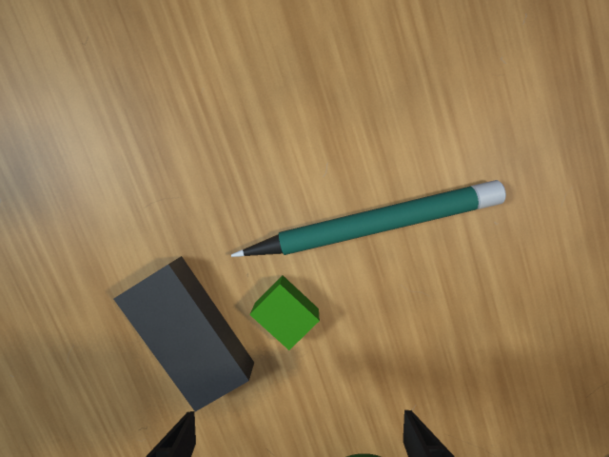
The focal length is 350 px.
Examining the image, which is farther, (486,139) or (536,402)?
(536,402)

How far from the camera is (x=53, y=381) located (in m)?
0.21

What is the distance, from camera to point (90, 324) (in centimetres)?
20.7

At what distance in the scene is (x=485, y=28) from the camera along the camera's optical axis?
180 millimetres

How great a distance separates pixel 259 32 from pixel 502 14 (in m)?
0.13

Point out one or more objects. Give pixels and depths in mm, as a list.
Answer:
- marker [380,220]: 182 mm
- block [186,333]: 187 mm

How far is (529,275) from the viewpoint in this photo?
7.83 inches

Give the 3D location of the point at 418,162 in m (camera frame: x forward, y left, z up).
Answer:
(0.191, -0.062, 0.036)

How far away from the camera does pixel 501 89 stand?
184 millimetres

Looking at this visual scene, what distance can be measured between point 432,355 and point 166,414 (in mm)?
167

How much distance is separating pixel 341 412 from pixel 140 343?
0.422 feet

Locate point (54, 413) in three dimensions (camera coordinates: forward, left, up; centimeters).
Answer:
(21.6, 15.5, -11.5)

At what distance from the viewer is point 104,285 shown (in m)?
0.20

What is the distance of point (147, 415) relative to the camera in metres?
0.21

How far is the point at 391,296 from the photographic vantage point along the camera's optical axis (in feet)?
0.66

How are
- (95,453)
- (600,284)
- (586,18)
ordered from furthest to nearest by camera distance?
(95,453), (600,284), (586,18)

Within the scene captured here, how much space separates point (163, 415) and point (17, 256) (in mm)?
128

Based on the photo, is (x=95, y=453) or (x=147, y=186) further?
(x=95, y=453)
